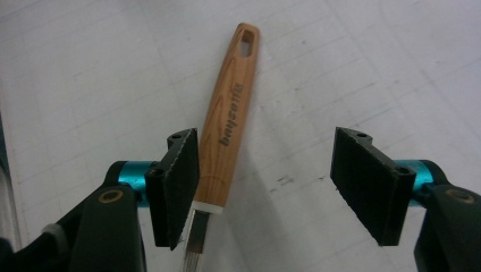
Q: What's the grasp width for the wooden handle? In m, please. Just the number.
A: 0.021
